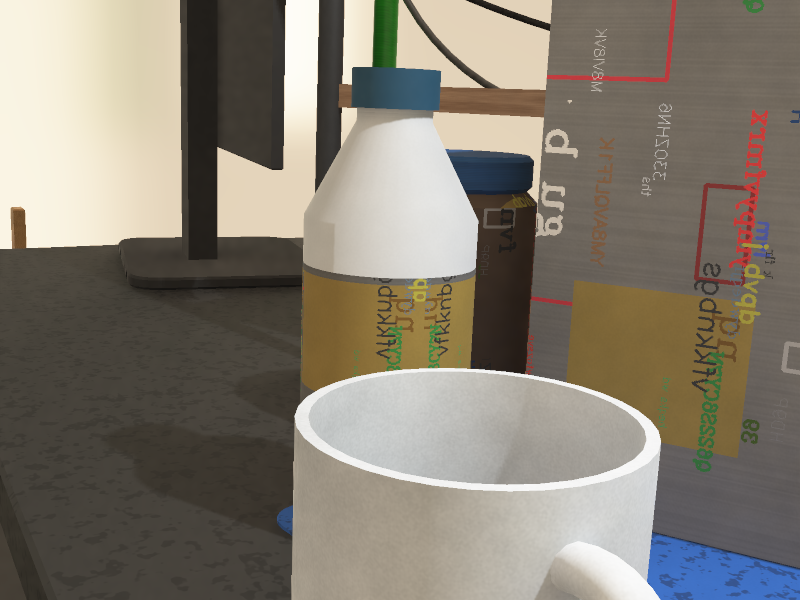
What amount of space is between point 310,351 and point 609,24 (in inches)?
6.03

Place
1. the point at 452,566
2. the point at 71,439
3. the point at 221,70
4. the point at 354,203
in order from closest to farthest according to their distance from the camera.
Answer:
the point at 452,566
the point at 354,203
the point at 71,439
the point at 221,70

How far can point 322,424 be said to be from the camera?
0.23m

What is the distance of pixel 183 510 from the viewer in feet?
1.17

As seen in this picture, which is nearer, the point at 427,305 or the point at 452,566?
the point at 452,566

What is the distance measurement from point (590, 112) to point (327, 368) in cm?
13.0

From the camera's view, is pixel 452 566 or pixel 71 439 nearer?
pixel 452 566

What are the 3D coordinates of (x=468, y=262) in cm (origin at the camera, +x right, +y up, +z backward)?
(2.3, 1.3, -31.8)

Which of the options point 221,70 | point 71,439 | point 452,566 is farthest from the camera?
point 221,70

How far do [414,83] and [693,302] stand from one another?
0.12 m

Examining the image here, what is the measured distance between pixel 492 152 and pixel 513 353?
9.1 centimetres

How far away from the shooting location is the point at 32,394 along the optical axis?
485 millimetres

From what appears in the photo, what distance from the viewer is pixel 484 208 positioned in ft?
1.25

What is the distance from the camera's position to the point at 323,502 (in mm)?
190

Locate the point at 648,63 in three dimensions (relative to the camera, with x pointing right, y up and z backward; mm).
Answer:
(85, 81, -324)

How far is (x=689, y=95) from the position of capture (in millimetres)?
319

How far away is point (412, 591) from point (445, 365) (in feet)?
0.47

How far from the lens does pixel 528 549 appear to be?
176 millimetres

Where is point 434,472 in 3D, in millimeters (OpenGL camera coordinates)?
(9, -46, -253)

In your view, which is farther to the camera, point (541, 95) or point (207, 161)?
point (207, 161)

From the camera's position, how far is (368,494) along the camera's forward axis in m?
0.18

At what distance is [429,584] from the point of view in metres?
0.18

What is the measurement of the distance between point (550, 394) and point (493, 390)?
0.01m
